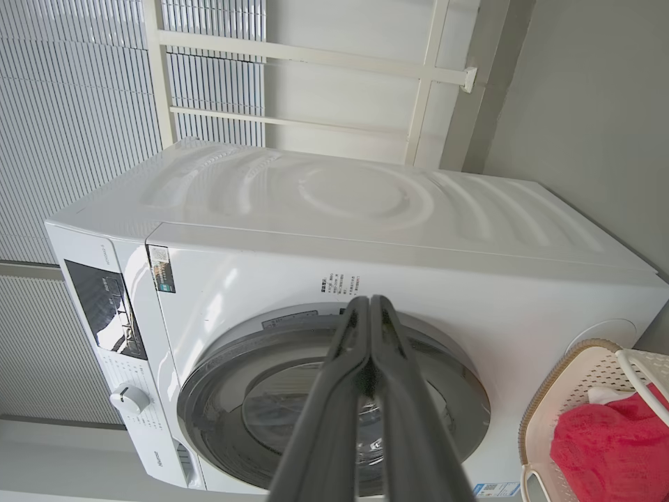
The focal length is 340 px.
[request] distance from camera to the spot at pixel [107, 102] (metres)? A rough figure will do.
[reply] 1.29
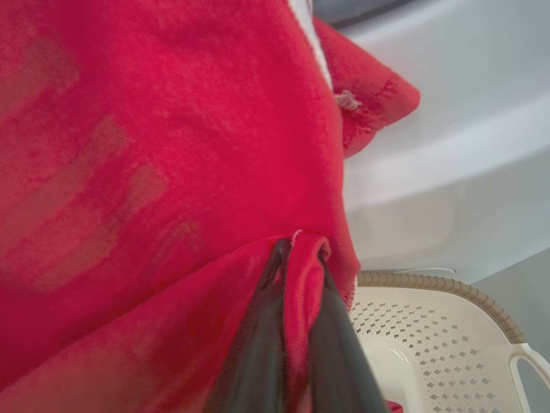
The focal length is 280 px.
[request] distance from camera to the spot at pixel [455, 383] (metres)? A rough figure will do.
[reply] 0.25
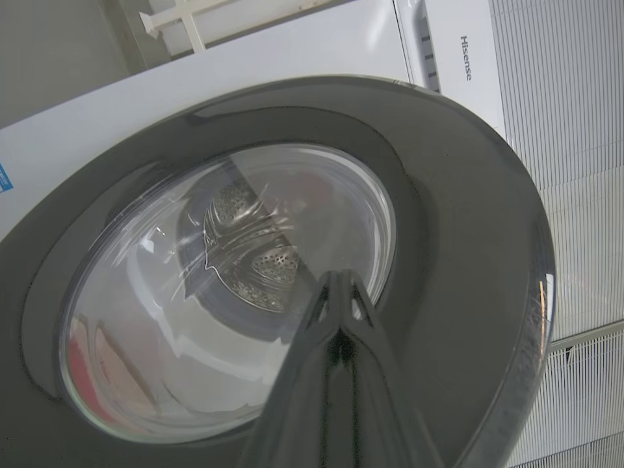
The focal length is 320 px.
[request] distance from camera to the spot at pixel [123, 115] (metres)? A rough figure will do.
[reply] 0.42
